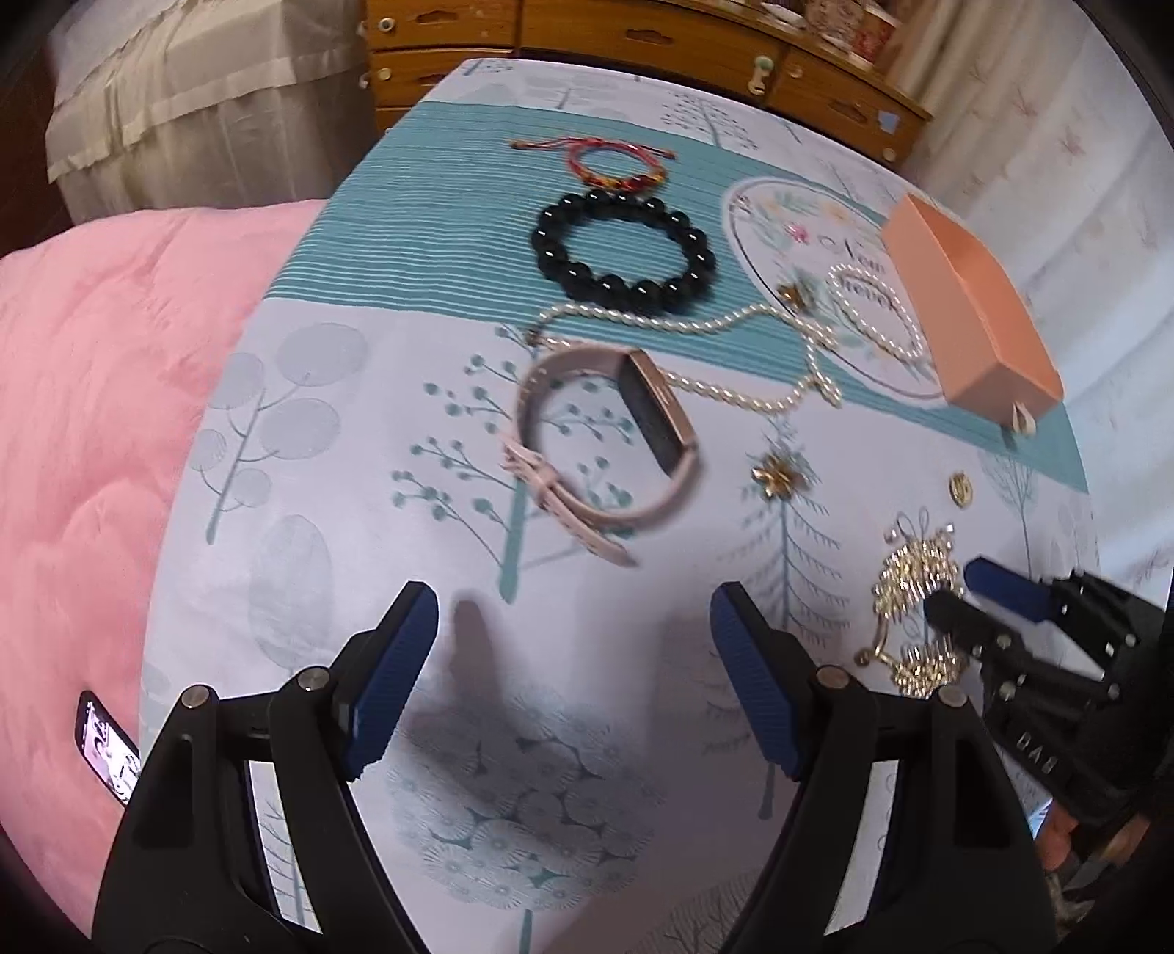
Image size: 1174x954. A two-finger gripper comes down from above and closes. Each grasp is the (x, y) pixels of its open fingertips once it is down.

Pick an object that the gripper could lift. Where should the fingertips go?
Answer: [[660, 260], [732, 284]]

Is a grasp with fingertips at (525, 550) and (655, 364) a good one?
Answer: Yes

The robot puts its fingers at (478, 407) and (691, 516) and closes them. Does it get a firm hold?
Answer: Yes

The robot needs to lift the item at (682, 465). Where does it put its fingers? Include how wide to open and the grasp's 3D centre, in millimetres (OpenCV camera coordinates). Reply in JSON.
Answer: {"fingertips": [[483, 399], [707, 484]], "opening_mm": 85, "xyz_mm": [7, -7, 157]}

